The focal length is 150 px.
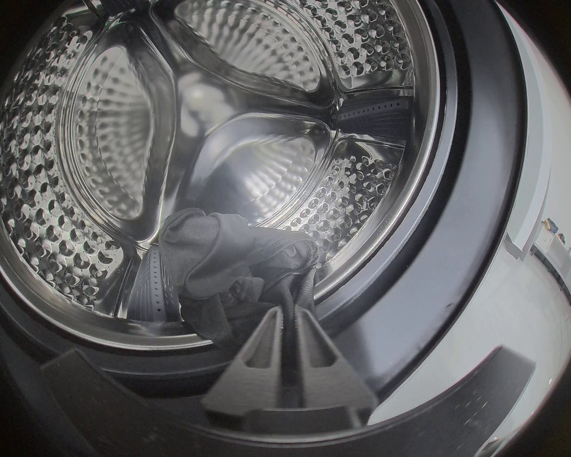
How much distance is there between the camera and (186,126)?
0.539ft

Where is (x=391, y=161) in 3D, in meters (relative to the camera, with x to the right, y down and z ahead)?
(0.168, -0.105, 0.203)

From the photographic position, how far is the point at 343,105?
0.23 m

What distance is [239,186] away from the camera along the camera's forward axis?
25.9 centimetres

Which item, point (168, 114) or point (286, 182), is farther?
point (286, 182)

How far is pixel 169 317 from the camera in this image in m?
0.12

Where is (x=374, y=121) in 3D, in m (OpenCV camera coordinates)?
(0.132, -0.158, 0.182)

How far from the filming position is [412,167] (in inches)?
3.94

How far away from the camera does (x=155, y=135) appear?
15.2cm

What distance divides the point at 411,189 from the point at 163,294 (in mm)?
258

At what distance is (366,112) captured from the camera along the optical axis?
0.18m

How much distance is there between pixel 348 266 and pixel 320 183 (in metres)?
0.24

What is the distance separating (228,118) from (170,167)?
109 mm

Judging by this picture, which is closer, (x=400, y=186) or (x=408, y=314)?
(x=408, y=314)

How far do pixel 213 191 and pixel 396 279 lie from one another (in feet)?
0.84

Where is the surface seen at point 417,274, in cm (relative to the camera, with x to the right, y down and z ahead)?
(8.6, 3.1, 8.0)

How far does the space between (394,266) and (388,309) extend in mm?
30

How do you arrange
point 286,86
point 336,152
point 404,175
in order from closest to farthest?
1. point 404,175
2. point 286,86
3. point 336,152

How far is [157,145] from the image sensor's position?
0.16 metres

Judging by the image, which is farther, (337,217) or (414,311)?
(337,217)

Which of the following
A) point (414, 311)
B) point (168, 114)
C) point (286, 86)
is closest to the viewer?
point (414, 311)

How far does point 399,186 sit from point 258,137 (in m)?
0.21

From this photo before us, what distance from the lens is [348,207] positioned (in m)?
0.25
